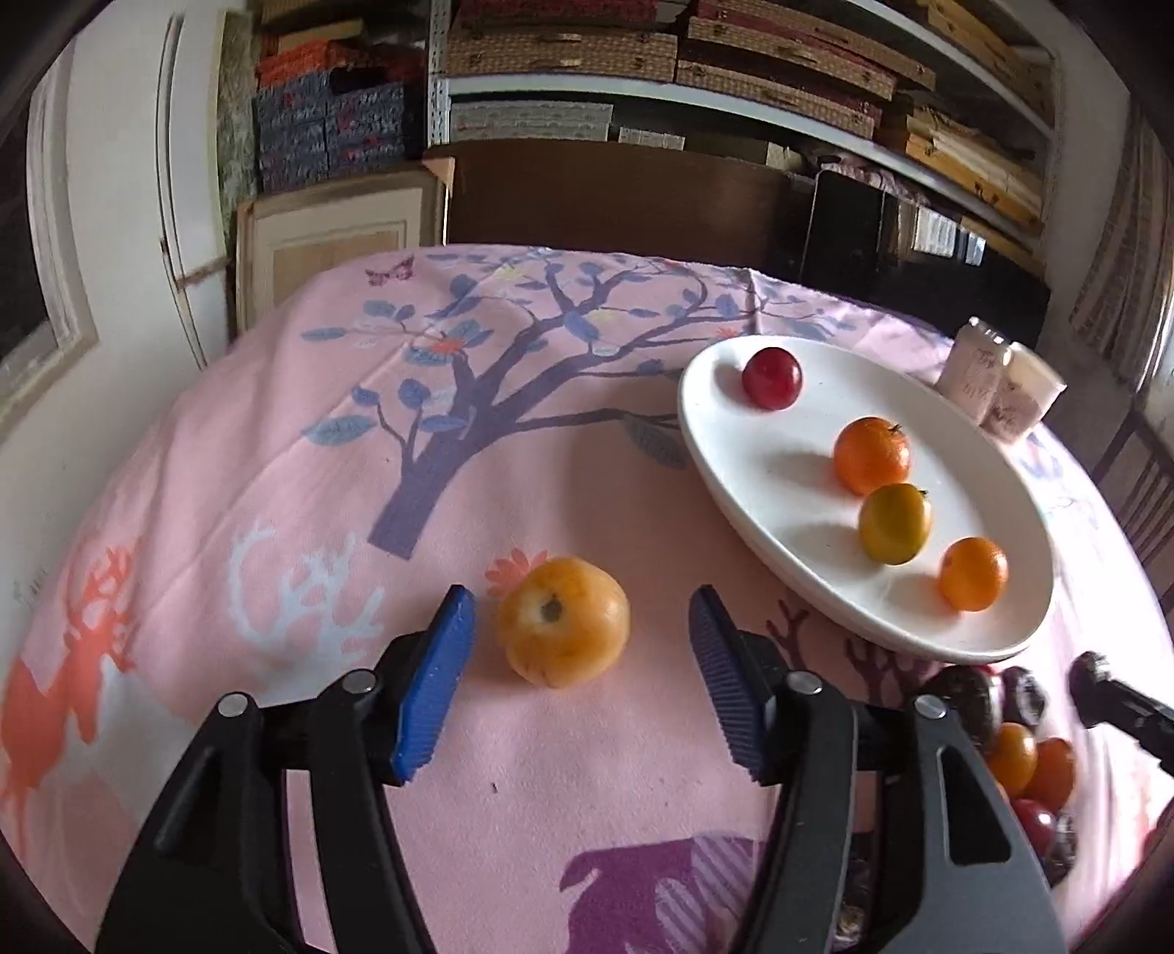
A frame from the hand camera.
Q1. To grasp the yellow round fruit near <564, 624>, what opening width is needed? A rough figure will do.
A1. 4cm.

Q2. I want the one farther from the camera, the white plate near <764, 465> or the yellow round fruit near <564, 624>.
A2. The white plate.

